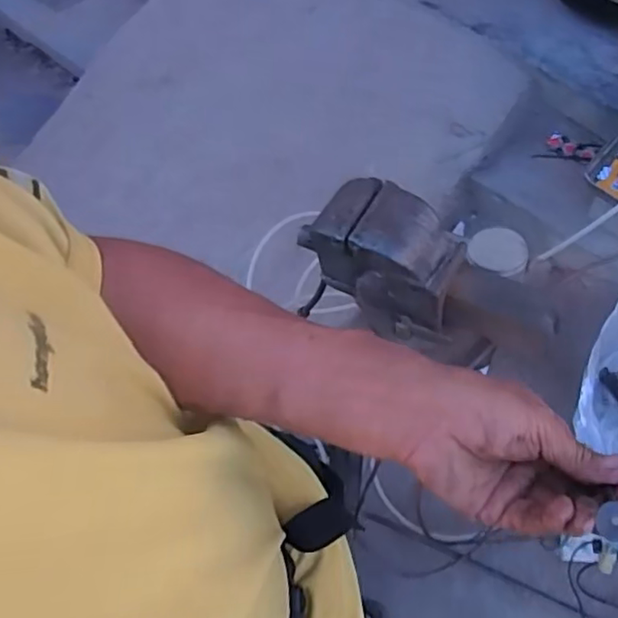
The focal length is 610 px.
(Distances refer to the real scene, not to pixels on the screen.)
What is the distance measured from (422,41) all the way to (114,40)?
0.89 metres

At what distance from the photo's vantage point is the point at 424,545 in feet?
4.09

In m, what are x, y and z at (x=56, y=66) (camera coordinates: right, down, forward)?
(-0.734, -0.748, 1.997)

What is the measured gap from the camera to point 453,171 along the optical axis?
4.612 feet

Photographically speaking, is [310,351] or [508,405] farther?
[310,351]

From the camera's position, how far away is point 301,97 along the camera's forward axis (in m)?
1.61

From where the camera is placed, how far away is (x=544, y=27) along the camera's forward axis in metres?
1.39

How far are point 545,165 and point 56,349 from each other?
1.35m

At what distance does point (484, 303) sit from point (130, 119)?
134.0 cm

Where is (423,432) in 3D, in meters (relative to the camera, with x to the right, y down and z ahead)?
(0.068, 0.069, 0.340)

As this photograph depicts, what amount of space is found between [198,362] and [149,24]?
5.560 feet

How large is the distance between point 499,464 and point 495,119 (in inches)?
48.03

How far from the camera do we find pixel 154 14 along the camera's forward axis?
181.3 cm

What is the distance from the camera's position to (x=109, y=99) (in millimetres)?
1764

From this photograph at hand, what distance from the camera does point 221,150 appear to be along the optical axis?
5.500 ft

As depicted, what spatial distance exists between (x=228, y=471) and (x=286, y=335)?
0.283 ft

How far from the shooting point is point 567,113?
4.502 feet

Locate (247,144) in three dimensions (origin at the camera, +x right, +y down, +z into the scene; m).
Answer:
(-0.139, -0.439, 1.646)

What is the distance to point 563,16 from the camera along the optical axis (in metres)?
1.40
